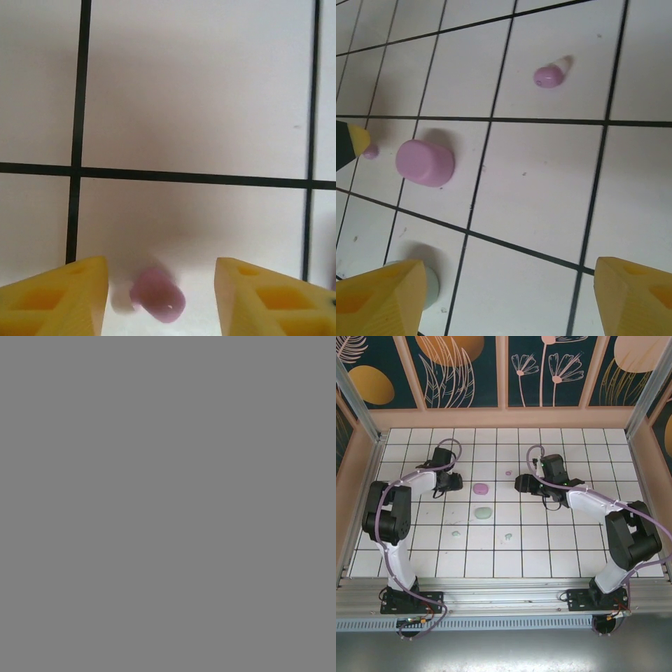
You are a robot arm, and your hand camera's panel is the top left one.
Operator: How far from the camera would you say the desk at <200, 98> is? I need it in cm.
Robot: Approximately 11.5cm.
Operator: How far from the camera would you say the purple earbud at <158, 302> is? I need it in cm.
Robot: Approximately 10.6cm.
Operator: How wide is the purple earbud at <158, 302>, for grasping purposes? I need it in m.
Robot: Close to 0.023m.
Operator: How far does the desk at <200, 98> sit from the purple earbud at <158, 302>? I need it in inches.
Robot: approx 3.3in
